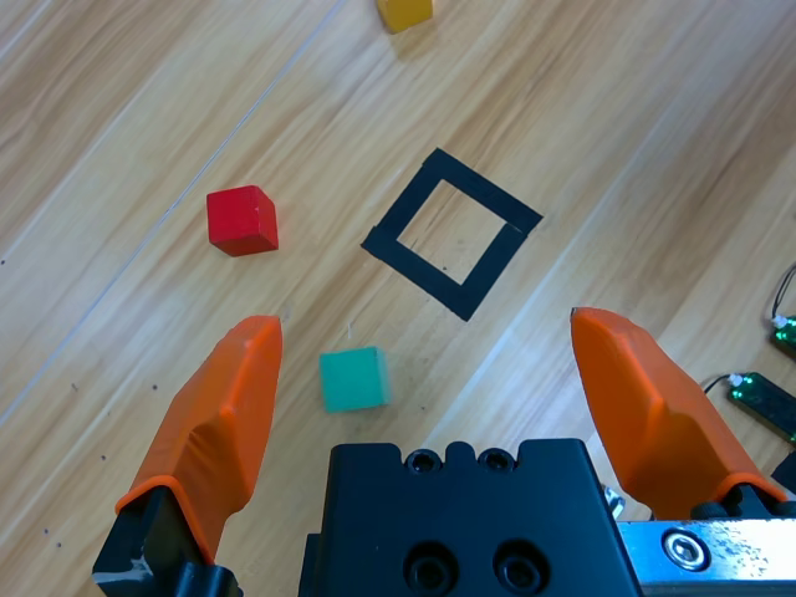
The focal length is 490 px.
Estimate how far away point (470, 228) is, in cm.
38.3
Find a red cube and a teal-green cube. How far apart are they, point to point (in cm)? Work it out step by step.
Red cube: at (243, 220), depth ≈ 36.1 cm
Teal-green cube: at (355, 379), depth ≈ 33.1 cm
Offset across the image ≈ 14.1 cm
Depth offset = 36.1 - 33.1 = 3.0 cm
Total distance = √(offset across the image² + depth offset²) = √(14.1² + 3.0²) = 14.4 cm
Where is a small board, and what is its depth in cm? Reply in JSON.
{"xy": [761, 401], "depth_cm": 32.5}
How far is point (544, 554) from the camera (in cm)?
6.5
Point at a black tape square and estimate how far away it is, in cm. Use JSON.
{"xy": [488, 189], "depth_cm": 38.7}
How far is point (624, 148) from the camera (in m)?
0.380
